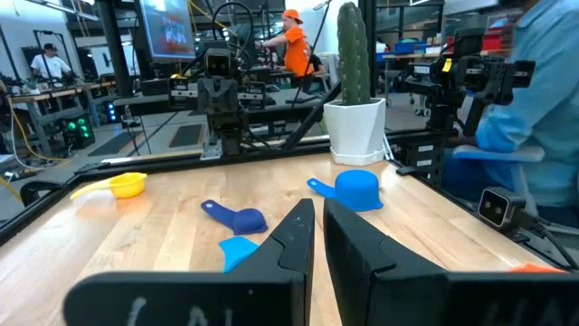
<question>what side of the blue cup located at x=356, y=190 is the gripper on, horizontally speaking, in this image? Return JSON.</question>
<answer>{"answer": "left"}</answer>
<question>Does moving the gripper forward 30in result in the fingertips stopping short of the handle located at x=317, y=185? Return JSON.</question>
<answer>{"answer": false}</answer>
